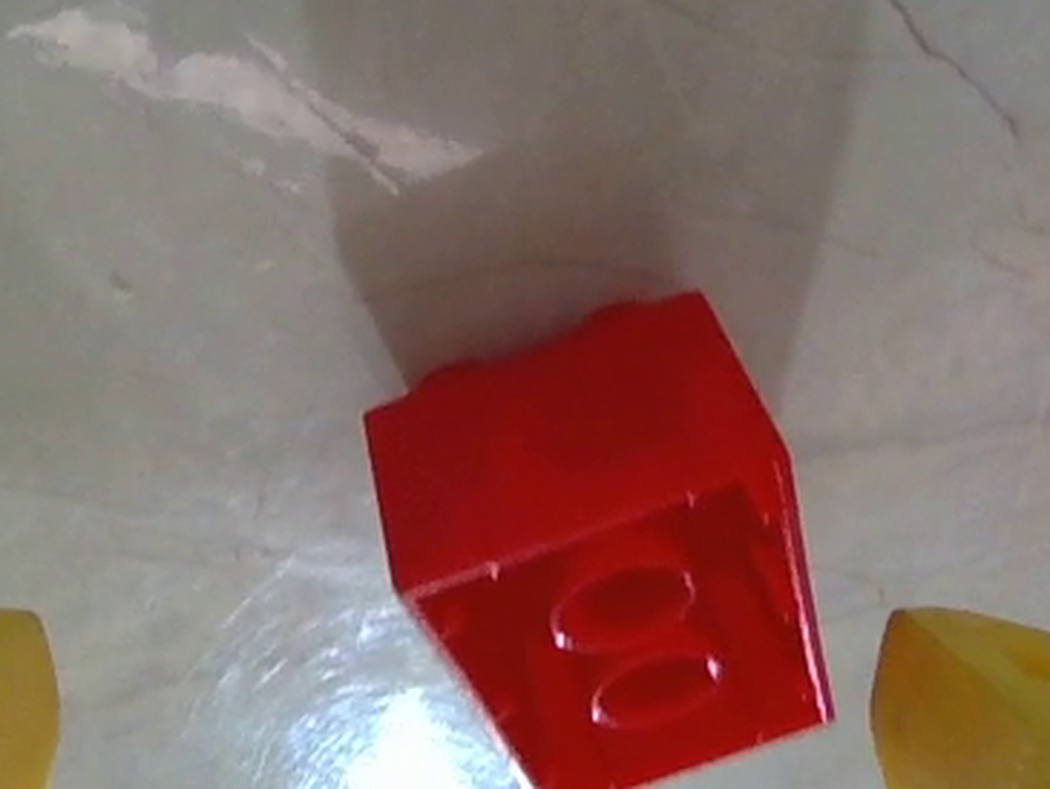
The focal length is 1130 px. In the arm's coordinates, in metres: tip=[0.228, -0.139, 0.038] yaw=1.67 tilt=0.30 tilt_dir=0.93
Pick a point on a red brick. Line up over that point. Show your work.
Red brick: at (602, 551)
Spot straight below the gripper: (462, 659)
Gap right in the image ≈ 0.012 m
Gap up in the image ≈ 0.010 m
Image right, in the arm's axes = (cos(yaw), sin(yaw)) = (cos(1.67), sin(1.67)) = (-0.099, 0.995)
Image up, in the arm's axes = (-sin(yaw), cos(yaw)) = (-0.995, -0.099)
Move = gap right × image right + gap up × image up = 0.012 × (-0.099, 0.995) + 0.010 × (-0.995, -0.099) = (-0.011, 0.011) m
Target = tip + move = (0.228, -0.139) + (-0.011, 0.011) = (0.217, -0.128) m
Distance to move = √((-0.011)² + 0.011²) = 0.016 m
Lined up already (within 0.02 m)? 0.016 < 0.02, so yes
